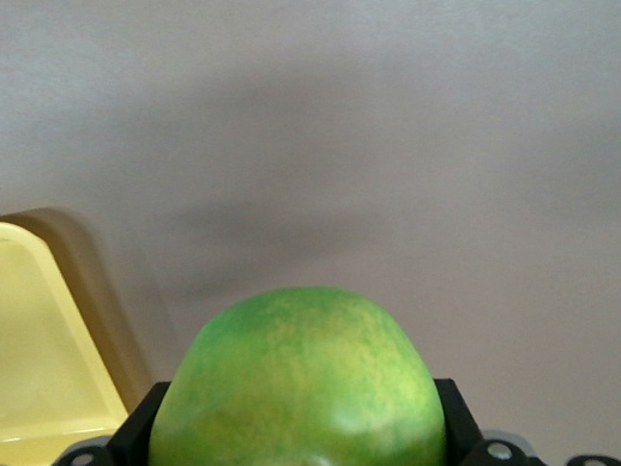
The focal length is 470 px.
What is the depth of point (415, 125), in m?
0.340
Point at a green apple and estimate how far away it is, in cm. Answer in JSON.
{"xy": [302, 404], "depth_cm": 10.5}
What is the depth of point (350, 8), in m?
0.312
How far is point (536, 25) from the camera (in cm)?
31.0
